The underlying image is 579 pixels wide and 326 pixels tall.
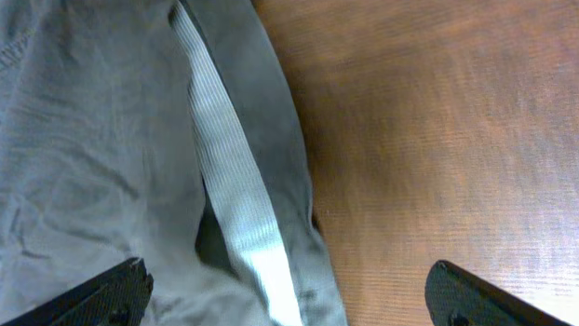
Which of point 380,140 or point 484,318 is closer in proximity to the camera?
point 484,318

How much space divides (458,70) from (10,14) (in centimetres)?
24.2

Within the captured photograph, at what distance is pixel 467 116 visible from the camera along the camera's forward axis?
116 mm

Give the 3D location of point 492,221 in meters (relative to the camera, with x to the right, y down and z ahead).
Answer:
(0.079, 0.023, 0.117)

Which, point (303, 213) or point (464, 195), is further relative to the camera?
point (303, 213)

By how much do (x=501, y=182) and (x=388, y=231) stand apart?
47mm

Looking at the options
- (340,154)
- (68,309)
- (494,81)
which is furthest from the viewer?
(340,154)

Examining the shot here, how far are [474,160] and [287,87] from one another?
84 millimetres

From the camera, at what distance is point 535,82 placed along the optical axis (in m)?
0.107

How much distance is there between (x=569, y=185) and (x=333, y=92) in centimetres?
9.3

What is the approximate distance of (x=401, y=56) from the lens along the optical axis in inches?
4.81

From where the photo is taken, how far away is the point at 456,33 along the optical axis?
4.48 inches

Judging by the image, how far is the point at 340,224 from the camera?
0.142 meters

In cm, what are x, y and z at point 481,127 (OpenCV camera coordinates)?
(7.3, -1.4, 11.5)

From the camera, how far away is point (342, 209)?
5.53 inches

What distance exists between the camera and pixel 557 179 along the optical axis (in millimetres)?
108

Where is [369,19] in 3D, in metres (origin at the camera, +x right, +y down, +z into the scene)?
(0.033, -0.060, 0.125)

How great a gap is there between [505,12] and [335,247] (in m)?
0.115

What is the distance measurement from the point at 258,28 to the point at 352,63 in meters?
0.046

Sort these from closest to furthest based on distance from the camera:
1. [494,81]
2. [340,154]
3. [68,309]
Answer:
[68,309] → [494,81] → [340,154]

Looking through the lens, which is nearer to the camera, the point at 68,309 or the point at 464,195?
the point at 68,309

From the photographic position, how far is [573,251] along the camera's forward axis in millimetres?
109

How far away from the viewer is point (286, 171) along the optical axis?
141 millimetres
